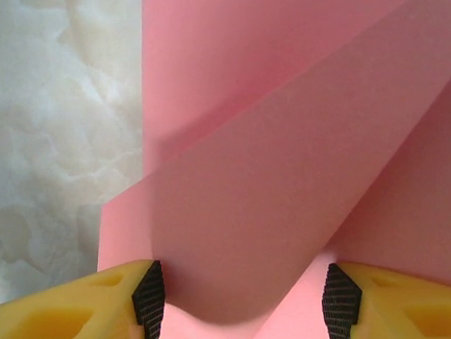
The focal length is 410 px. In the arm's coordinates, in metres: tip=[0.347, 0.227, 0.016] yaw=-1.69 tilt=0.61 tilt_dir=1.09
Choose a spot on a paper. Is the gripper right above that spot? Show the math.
Paper: pixel (299, 57)
Going straight down, the gripper lands at: (249, 279)
Offset right in the image ≈ 0.008 m
Offset up in the image ≈ 0.050 m
Image right, in the arm's axes = (cos(yaw), sin(yaw)) = (cos(-1.69), sin(-1.69)) = (-0.119, -0.993)
Image up, in the arm's axes = (-sin(yaw), cos(yaw)) = (0.993, -0.119)
Move = offset right × image right + offset up × image up = 0.008 × (-0.119, -0.993) + 0.050 × (0.993, -0.119) = (0.049, -0.014) m
Target = tip + move = (0.347, 0.227) + (0.049, -0.014) = (0.396, 0.213) m
Distance to move = √(0.049² + (-0.014)²) = 0.051 m
Lined up (within 0.02 m)? 0.051 ≥ 0.02, so no
